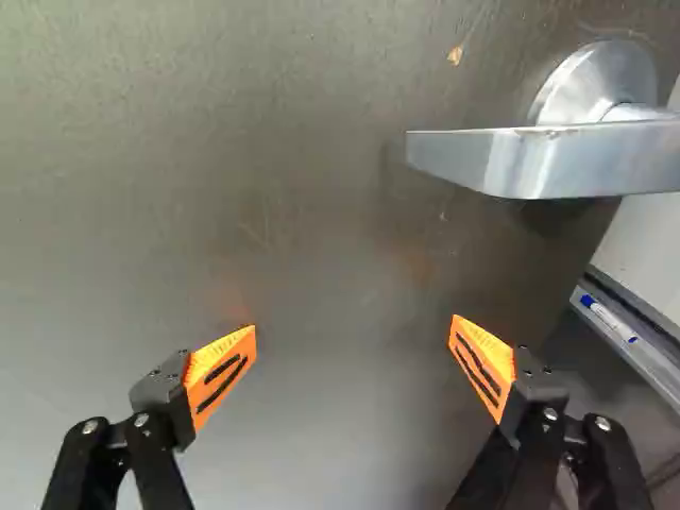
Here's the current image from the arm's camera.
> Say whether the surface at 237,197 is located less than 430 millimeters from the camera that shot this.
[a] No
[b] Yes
b
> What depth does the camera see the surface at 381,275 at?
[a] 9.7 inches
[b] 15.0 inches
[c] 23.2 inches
a
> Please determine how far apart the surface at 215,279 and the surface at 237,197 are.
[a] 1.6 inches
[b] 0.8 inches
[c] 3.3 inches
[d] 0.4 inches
c
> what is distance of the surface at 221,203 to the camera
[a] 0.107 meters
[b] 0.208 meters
b
